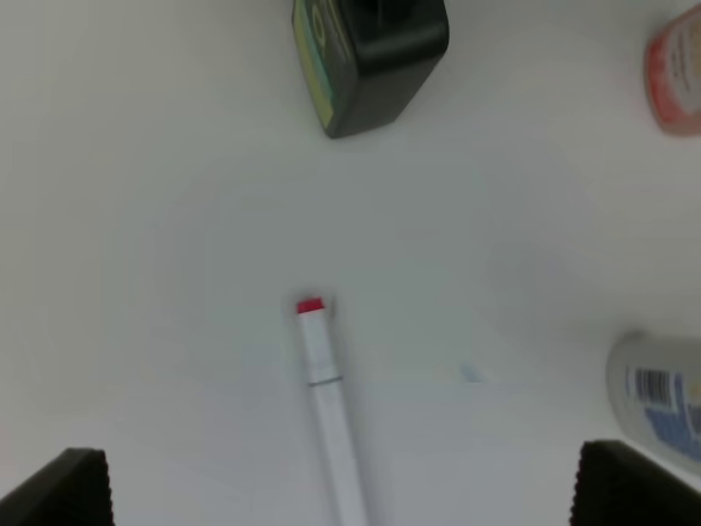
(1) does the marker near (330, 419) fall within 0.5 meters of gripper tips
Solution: Yes.
